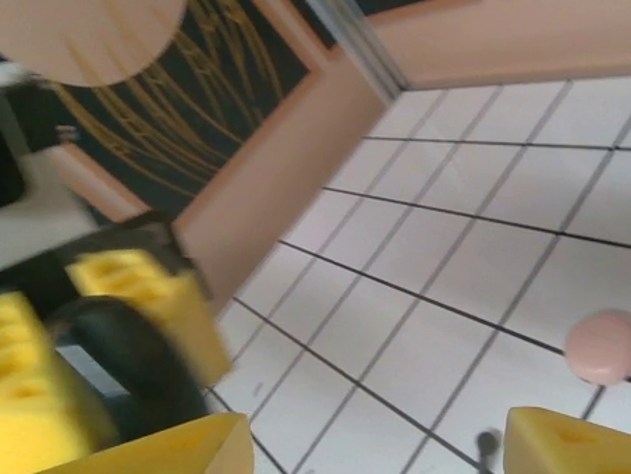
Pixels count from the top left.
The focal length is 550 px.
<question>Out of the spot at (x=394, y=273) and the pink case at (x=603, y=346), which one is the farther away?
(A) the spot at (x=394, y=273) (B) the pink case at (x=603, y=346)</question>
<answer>(A) the spot at (x=394, y=273)</answer>
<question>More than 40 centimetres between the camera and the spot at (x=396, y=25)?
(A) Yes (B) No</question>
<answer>(A) Yes</answer>
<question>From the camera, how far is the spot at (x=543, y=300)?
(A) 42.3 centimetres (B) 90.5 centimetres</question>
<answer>(A) 42.3 centimetres</answer>
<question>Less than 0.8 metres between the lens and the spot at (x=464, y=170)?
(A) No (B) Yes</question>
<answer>(B) Yes</answer>
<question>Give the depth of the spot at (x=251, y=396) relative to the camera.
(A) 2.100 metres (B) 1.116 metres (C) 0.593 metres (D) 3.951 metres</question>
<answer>(C) 0.593 metres</answer>
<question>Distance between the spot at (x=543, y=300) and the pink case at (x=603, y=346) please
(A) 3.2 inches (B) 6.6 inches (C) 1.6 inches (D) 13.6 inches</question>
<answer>(A) 3.2 inches</answer>
